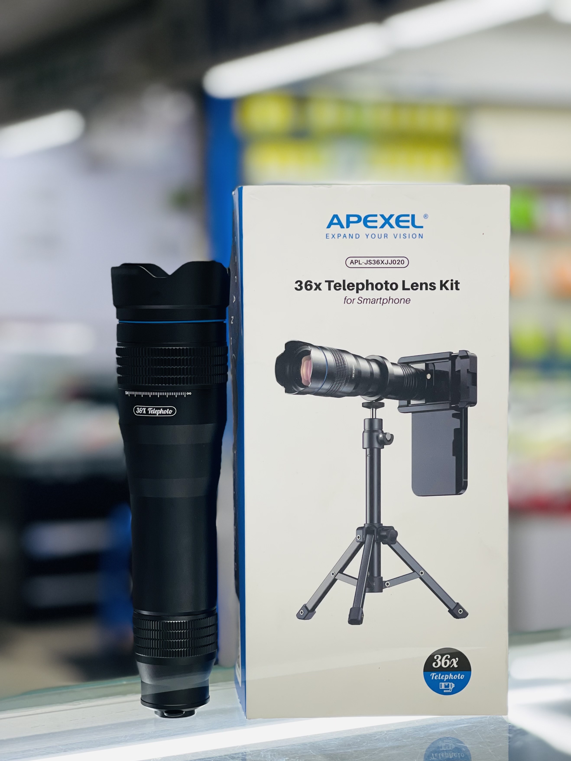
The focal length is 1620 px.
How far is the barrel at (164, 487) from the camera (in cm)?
62.3
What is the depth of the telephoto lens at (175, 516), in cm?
62.3
